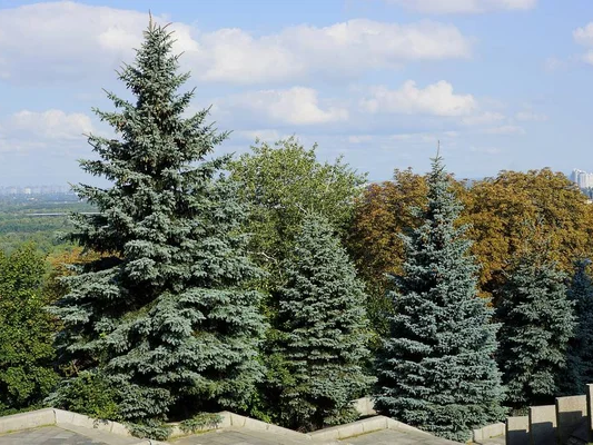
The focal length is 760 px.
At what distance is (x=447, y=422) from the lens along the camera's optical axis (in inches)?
764

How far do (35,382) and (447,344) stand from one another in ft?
38.6

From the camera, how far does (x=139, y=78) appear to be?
652 inches

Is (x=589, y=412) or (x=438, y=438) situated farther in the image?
(x=438, y=438)

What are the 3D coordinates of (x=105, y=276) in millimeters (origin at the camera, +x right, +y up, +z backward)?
(-4098, -1155, -16256)

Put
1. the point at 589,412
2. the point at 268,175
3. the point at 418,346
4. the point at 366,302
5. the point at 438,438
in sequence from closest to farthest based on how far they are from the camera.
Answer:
the point at 589,412
the point at 438,438
the point at 418,346
the point at 366,302
the point at 268,175

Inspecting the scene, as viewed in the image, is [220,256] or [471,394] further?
[471,394]

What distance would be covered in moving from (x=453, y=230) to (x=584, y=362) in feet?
21.2

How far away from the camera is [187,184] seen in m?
16.6

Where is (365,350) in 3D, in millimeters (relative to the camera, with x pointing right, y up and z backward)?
(1817, -3386, -20130)

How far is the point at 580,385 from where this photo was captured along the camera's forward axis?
22.3m

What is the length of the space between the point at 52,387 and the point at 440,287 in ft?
36.9

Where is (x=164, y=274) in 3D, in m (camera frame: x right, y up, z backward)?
(-2.78, -1.09, -15.94)

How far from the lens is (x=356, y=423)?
16667 mm

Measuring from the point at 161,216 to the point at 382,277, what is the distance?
50.0 ft

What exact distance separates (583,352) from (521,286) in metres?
2.88

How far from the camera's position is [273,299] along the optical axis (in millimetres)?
22366

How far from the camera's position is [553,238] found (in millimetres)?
29576

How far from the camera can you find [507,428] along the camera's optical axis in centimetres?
1704

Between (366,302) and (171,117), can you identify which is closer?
(171,117)

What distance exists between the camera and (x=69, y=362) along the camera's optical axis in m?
17.8

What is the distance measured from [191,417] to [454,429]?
7.18 m

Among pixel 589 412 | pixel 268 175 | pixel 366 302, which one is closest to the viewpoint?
pixel 589 412
